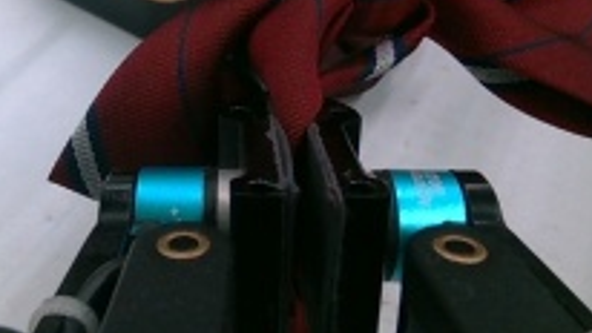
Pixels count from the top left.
point (10, 242) z-depth: 233mm
point (360, 285) observed depth: 83mm
depth to point (573, 268): 277mm
straight-line distance point (573, 268) to point (153, 12): 214mm
point (570, 84) vs point (466, 147) closest: Point (570, 84)
point (153, 12) observed depth: 285mm
lens-to-point (435, 61) distance: 332mm
